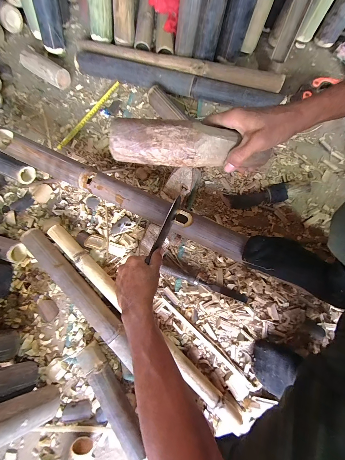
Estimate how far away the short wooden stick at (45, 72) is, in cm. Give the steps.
Edge pixels: (20, 53), (70, 85)
Physical span across the view ~ 19.4 cm
Apparent span = sqrt((70 - 20)**2 + (85 - 53)**2) = 59 px
Focal length ~ 200 px
Distance = focal length * physical span / apparent span = 200 * 19.4 / 59 = 65.8 cm
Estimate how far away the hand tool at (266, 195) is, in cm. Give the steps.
Edge pixels: (225, 203), (310, 186)
Physical span across the view ~ 24.8 cm
Apparent span = sqrt((310 - 225)**2 + (203 - 186)**2) = 87 px
Distance = focal length * physical span / apparent span = 200 * 24.8 / 87 = 57.0 cm
